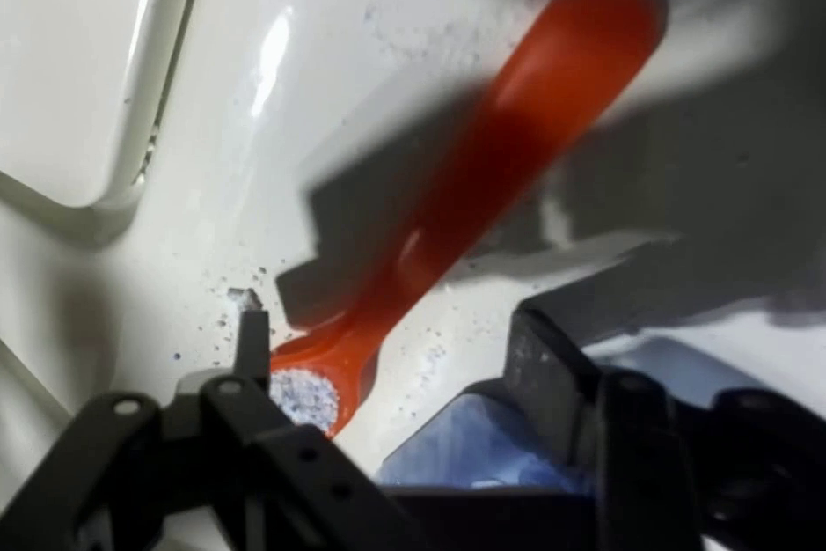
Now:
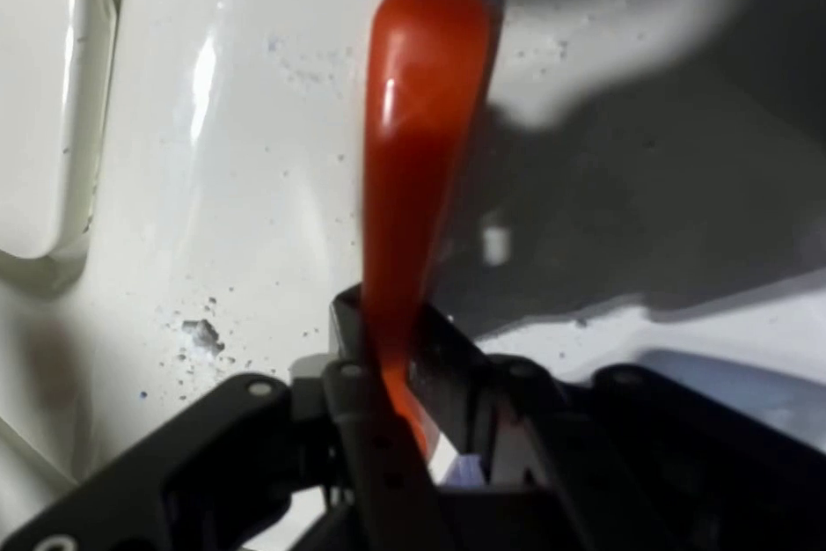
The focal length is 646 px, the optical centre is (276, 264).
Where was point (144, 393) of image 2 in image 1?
[178, 355]
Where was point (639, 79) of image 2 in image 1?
[746, 90]
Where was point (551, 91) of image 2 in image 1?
[650, 92]
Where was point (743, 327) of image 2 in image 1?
[798, 352]
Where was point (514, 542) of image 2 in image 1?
on the gripper
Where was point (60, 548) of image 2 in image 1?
on the gripper
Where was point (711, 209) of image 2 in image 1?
[791, 231]
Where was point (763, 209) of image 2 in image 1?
out of view
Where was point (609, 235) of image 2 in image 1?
[680, 246]
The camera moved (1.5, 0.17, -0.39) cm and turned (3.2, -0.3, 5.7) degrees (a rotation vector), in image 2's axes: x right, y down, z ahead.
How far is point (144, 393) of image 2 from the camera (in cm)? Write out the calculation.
Same point in image 1: (178, 355)
Lens distortion: small
With the camera's turn undone = (178, 355) rotated by (-3.2, 0.3, -5.7) degrees = (192, 401)
Shift in x = 192 - 144 = 48 px
Pixels from centre = 192 - 276 = -84 px
Depth = (focal length × move right - pixels from centre × move ahead) / shift = (646 × 1.5 - (-84) × (-0.39)) / 48 = (969 - 32.76) / 48 = 936.24 / 48 = 19.5 cm
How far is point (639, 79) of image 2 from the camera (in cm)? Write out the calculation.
Same point in image 1: (746, 90)
Lens distortion: small
With the camera's turn undone = (746, 90) rotated by (-3.2, 0.3, -5.7) degrees = (726, 82)
Shift in x = 726 - 639 = 87 px
Pixels from centre = 726 - 276 = 450 px
Depth = (focal length × move right - pixels from centre × move ahead) / shift = (646 × 1.5 - 450 × (-0.39)) / 87 = (969 - (-175.5)) / 87 = 1144.5 / 87 = 13.2 cm
